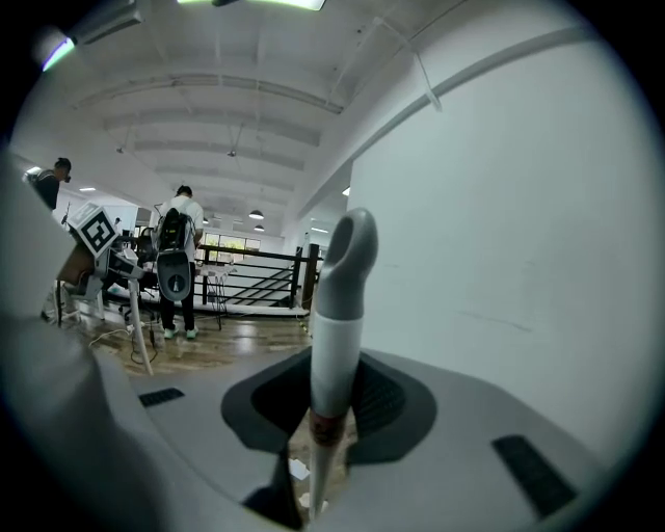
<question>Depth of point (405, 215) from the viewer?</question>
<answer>0.83 metres</answer>
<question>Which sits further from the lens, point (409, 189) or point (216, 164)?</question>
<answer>point (216, 164)</answer>
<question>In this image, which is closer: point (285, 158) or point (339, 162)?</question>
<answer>point (339, 162)</answer>
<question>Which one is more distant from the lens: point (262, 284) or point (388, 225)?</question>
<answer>point (262, 284)</answer>
